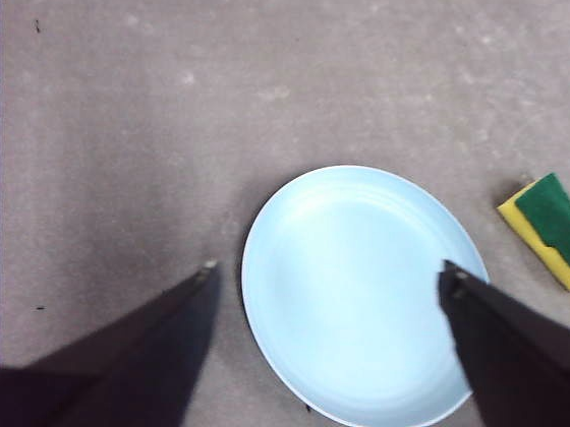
Which way along the image's horizontal axis does the plate seen at (344, 347) need to go to meet the sponge? Reply with left or right.
right
I need the gripper to get away from the plate seen at (344, 347). In the image, should it go down or up?
up
In the image, going from the sponge to the plate seen at (344, 347), is the direction up or down?
down
